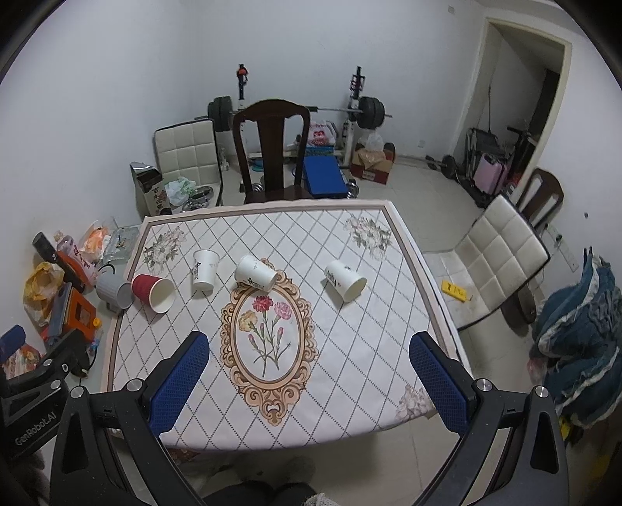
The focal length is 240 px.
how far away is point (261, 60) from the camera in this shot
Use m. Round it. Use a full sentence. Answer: Along the camera's viewing axis, point (261, 60) is 1.5 metres out.
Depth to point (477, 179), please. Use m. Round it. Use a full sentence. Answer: The distance between the camera and point (477, 179) comes out to 2.2 metres.
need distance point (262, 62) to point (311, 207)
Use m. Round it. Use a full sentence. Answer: A straight line from point (262, 62) to point (311, 207) would be 1.8 metres long.
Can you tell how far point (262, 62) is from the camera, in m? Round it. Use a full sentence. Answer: Looking through the camera, point (262, 62) is about 1.5 metres away.
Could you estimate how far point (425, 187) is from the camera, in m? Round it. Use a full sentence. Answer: From where the picture was taken, point (425, 187) is about 2.3 metres away.
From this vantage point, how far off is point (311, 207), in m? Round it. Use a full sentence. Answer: From the lens, point (311, 207) is about 0.8 metres away.
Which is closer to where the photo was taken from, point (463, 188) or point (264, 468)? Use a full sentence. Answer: Of point (463, 188) and point (264, 468), the one in front from the camera's view is point (264, 468).
